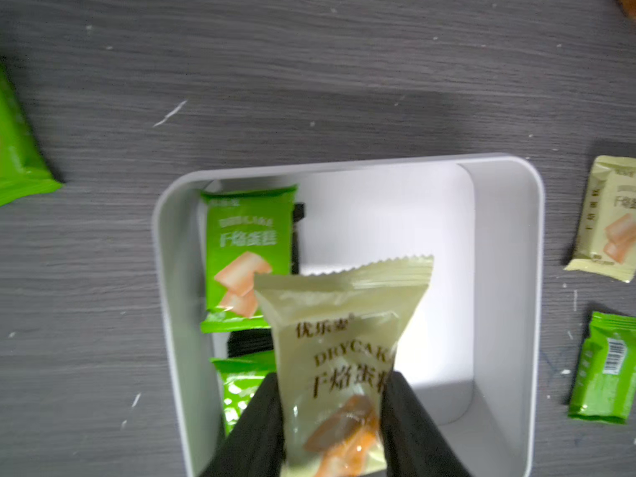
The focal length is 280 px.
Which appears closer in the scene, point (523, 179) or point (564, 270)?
point (523, 179)

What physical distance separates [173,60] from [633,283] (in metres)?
0.359

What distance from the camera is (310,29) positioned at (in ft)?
0.541

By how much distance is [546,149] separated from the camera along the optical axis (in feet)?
0.627

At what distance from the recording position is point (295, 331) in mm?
74

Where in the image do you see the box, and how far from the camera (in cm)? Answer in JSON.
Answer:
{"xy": [528, 249], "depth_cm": 14.2}

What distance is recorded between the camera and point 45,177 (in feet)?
0.513

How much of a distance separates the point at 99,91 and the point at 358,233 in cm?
16.9

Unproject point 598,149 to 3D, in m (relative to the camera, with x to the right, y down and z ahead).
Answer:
(0.202, -0.060, 0.195)

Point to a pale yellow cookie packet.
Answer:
(346,337)

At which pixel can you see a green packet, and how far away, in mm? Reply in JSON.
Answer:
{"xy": [247, 259], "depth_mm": 149}

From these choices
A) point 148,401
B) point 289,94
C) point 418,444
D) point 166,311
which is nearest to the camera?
point 418,444

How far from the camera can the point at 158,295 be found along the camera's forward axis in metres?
0.180

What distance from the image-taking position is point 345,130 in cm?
17.6

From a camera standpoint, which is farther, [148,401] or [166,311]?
[148,401]

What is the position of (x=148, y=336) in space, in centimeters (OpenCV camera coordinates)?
(-10.8, 5.8, 18.3)

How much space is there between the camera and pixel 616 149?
0.197 meters

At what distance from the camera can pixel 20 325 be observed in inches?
6.86

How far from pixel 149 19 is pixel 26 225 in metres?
0.132

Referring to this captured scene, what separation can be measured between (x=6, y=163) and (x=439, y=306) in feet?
0.874
